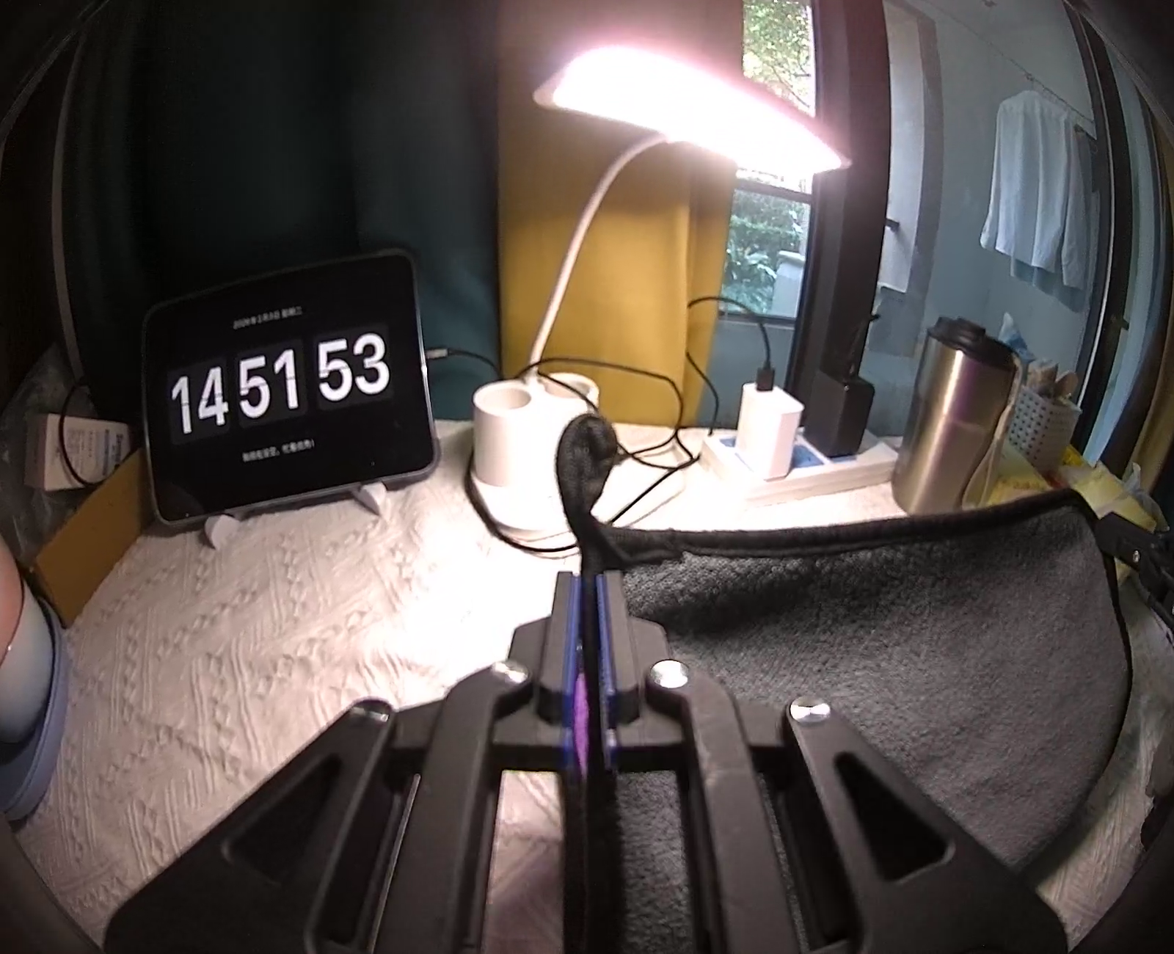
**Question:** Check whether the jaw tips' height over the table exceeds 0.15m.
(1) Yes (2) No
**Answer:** 2

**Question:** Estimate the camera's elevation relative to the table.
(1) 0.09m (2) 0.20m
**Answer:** 2

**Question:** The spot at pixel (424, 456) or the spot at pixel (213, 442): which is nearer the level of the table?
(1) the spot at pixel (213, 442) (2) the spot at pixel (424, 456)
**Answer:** 2

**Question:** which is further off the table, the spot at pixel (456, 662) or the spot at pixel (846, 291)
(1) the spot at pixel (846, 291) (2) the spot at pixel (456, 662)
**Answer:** 1

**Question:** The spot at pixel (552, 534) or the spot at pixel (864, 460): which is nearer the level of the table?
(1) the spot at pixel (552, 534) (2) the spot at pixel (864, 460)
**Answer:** 1

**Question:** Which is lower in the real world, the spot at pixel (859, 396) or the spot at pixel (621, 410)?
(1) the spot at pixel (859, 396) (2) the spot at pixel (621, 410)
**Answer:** 2

